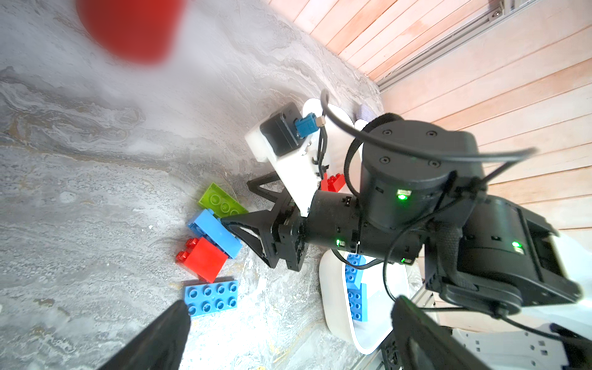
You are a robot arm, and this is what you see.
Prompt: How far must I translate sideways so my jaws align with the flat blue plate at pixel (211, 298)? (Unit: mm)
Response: left by 89 mm

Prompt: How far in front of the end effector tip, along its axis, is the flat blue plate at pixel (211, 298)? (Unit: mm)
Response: 105 mm

